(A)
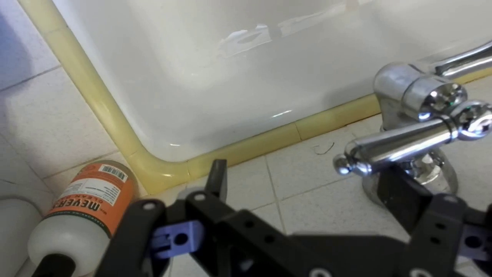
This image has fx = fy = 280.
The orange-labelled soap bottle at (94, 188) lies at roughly 29.3 cm from the camera.
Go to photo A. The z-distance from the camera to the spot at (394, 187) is 14.2 cm.
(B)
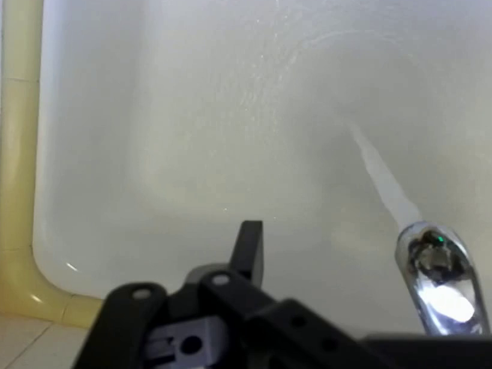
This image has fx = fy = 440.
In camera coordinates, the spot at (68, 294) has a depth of 44.2 cm.
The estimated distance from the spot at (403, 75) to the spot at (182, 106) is 26.4 cm.
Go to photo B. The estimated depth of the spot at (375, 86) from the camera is 50.6 cm.
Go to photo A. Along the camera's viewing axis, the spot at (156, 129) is 37.2 cm out.
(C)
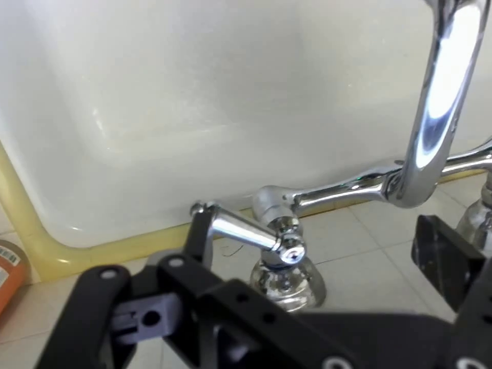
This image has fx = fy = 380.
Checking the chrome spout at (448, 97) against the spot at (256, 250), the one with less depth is the chrome spout at (448, 97).
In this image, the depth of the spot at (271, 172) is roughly 47.8 cm.
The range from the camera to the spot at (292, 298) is 31.9 cm.
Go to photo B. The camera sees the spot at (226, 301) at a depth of 10.7 cm.
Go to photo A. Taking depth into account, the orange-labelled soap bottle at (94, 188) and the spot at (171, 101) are 17.8 cm apart.
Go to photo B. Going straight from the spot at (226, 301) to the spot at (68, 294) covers 38.2 cm.
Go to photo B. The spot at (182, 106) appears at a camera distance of 53.8 cm.
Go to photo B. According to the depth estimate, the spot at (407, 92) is 50.3 cm from the camera.
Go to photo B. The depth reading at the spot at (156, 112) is 54.0 cm.
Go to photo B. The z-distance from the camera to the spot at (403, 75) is 49.9 cm.
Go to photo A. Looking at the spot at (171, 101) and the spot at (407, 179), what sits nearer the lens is the spot at (407, 179).
